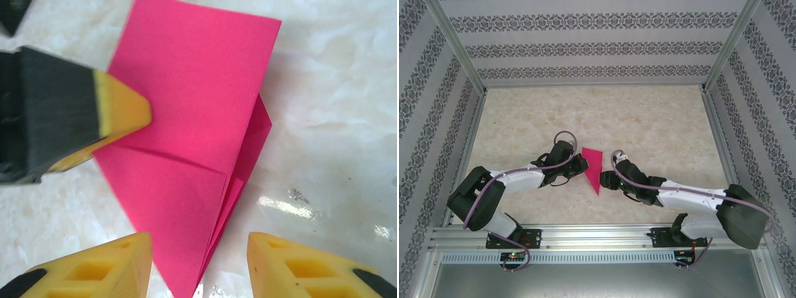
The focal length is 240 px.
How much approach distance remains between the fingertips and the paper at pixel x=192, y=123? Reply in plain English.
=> Roughly 0.064 metres.
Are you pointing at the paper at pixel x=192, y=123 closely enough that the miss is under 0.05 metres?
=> Yes.
